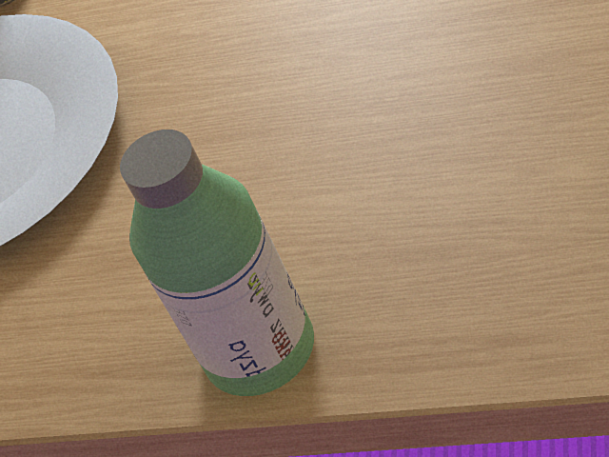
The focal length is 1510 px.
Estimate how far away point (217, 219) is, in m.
0.601
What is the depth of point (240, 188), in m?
0.619
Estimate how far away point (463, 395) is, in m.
0.640
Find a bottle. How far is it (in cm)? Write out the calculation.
Location: (214, 267)
Edge pixels: (155, 289), (267, 233)
Span in pixels = √((267 − 155)² + (289 − 233)²) = 125 px
Physical span ≈ 5.2 cm
Depth = focal length × physical span / span in pixels = 1510 × 5.2 / 125 = 62.8 cm
